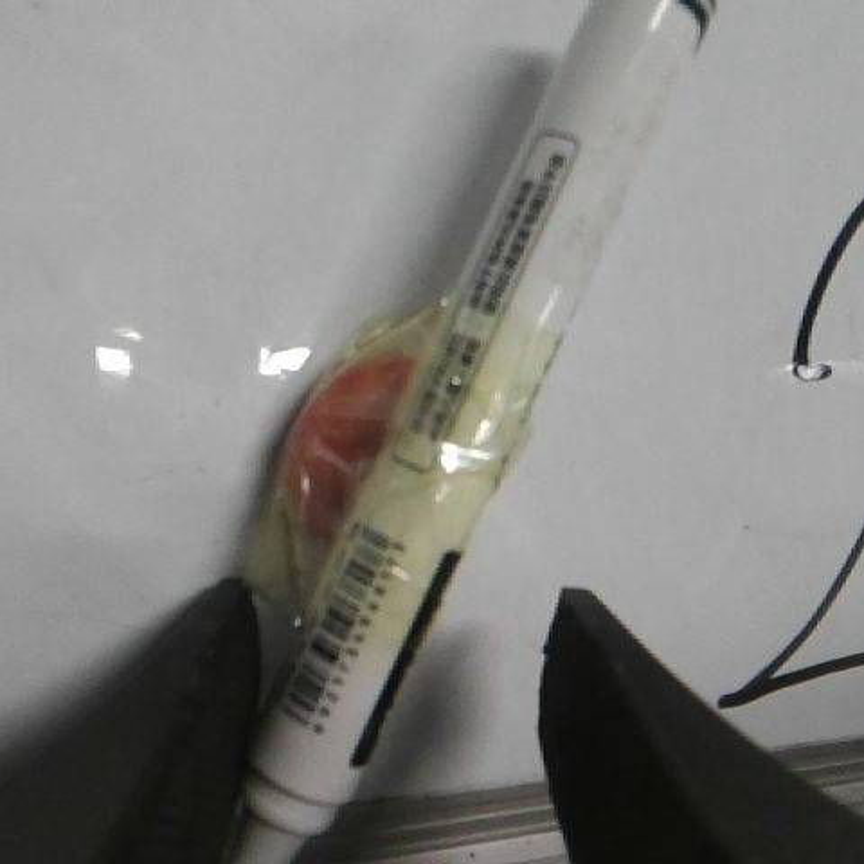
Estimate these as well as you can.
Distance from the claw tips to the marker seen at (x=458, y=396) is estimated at 3.7 centimeters.
